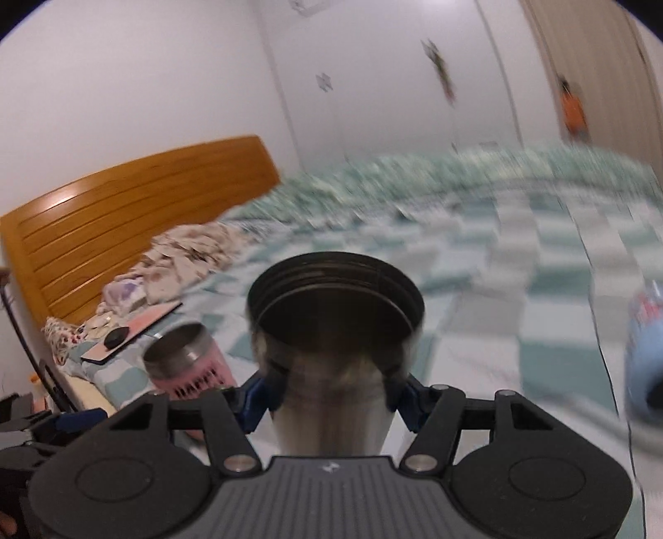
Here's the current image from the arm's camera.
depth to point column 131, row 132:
1236 mm.
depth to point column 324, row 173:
1288 mm.
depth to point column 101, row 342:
664 mm.
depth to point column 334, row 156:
2291 mm.
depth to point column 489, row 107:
1530 mm.
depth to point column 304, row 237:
956 mm.
